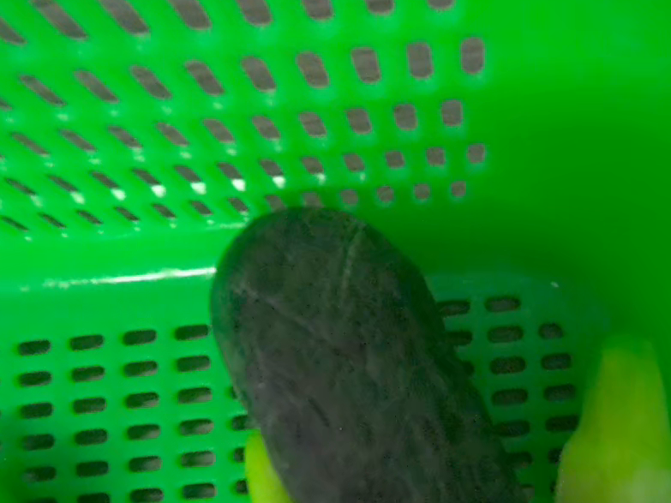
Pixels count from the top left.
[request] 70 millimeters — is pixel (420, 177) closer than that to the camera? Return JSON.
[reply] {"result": false}
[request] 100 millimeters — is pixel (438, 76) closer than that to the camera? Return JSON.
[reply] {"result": true}
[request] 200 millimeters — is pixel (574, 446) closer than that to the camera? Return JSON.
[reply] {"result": true}
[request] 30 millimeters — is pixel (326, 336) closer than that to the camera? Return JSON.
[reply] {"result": false}
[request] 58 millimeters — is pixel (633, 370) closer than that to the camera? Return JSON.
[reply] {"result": false}
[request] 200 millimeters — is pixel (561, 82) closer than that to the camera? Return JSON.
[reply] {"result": true}
